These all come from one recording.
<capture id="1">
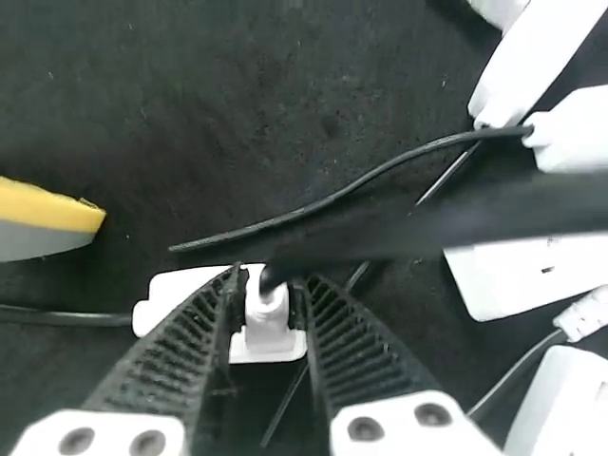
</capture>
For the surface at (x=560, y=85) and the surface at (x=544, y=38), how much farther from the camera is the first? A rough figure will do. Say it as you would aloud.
One inch.
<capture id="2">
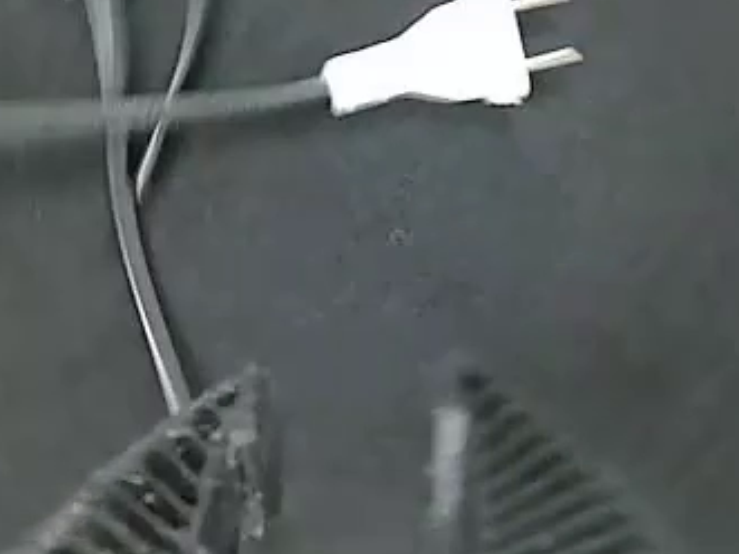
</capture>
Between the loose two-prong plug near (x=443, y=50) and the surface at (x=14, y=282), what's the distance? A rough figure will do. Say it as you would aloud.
Four inches.
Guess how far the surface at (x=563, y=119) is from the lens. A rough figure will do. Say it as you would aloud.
Nine inches.
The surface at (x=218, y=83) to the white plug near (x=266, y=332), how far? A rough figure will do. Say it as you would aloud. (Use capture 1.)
Four inches.
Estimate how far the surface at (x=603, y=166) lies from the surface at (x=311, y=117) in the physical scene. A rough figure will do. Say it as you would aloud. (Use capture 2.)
Three inches.
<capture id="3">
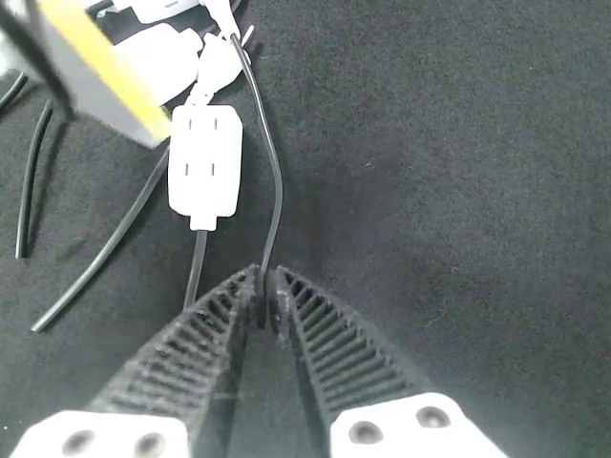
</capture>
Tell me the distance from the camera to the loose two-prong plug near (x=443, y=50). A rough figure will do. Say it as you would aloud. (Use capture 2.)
Nine inches.
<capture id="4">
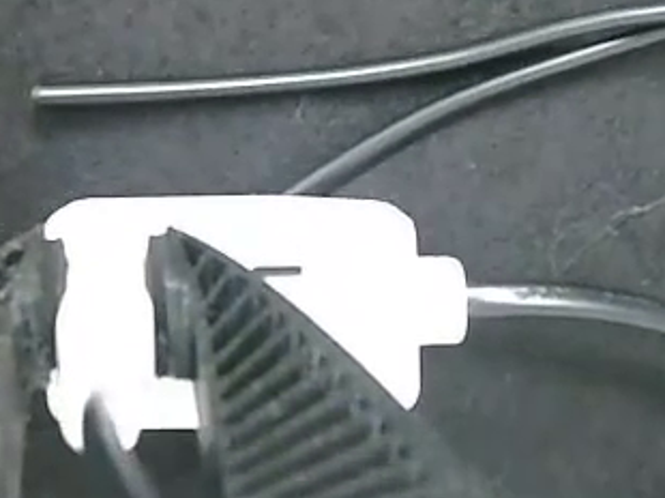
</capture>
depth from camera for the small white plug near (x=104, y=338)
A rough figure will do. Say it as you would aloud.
Five inches.
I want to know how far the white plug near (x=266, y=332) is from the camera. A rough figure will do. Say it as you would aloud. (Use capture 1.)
Five inches.
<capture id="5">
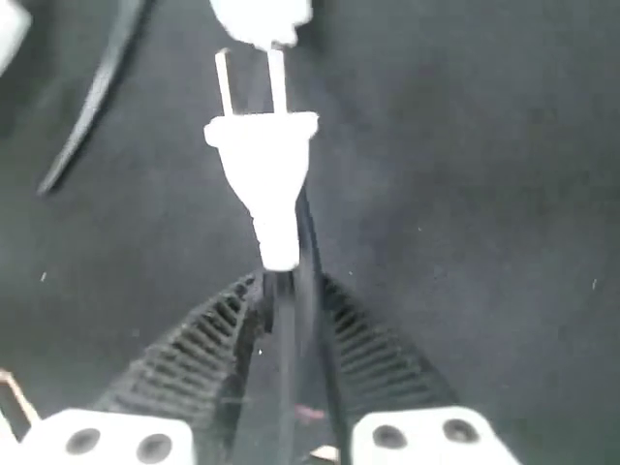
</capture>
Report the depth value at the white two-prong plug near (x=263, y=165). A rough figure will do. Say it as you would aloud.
Four inches.
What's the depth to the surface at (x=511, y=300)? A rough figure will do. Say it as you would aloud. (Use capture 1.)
Five inches.
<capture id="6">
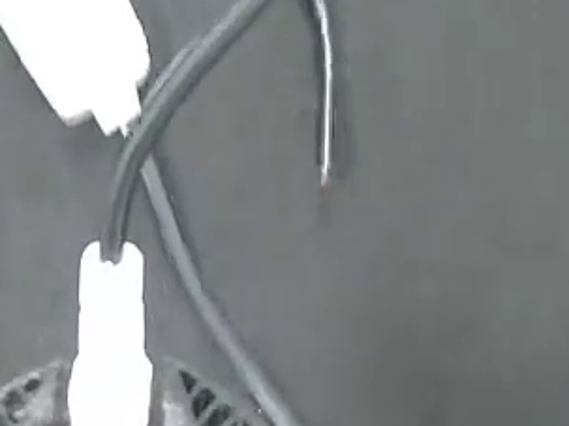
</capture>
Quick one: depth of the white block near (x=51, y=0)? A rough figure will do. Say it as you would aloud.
Eight inches.
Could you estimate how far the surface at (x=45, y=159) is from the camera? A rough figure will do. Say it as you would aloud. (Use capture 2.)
Eight inches.
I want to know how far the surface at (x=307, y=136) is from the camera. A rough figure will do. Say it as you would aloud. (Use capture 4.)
Five inches.
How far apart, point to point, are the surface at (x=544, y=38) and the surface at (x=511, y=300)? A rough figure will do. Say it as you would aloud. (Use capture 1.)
Three inches.
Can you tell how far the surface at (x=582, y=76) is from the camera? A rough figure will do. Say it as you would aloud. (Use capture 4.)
Six inches.
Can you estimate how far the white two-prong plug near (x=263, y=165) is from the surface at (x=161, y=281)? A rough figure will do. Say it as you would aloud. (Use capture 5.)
Five inches.
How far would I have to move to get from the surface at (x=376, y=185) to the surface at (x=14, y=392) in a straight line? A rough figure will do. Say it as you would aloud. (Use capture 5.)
Eight inches.
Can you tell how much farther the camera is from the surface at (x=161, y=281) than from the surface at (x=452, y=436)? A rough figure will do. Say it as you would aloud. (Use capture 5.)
Five inches.
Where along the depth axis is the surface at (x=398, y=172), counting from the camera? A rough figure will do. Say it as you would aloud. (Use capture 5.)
Seven inches.
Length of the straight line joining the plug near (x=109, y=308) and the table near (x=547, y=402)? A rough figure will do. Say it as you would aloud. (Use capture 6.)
Six inches.
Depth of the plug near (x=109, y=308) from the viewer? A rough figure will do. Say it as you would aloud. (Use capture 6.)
Five inches.
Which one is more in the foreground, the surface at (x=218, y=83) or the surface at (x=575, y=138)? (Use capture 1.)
The surface at (x=575, y=138).
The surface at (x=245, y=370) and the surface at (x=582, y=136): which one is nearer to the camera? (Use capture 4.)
The surface at (x=245, y=370).
